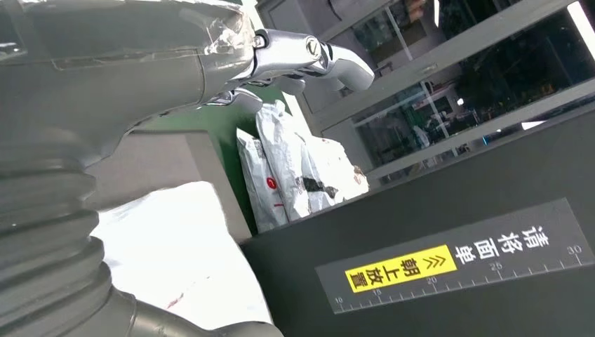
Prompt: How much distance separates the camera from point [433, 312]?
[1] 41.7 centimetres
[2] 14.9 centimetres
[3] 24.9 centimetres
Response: [3] 24.9 centimetres

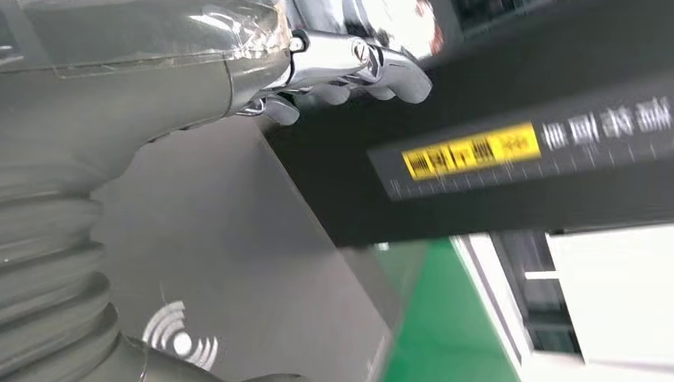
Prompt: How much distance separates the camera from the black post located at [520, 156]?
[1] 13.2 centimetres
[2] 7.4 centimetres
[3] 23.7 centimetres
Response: [3] 23.7 centimetres

